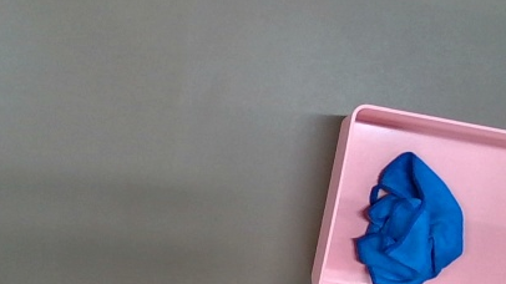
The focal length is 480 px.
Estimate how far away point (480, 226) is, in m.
0.620
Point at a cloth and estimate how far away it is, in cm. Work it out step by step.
Location: (413, 239)
Endpoints: (363, 262), (448, 189)
Size in pixels = sqrt((448 - 363)^2 + (262 - 189)^2) = 112 px
Real size: about 13.8 cm
Depth = focal length * real size / size in pixels = 480 * 13.8 / 112 = 59.1 cm
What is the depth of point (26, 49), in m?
0.606
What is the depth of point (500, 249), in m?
0.624
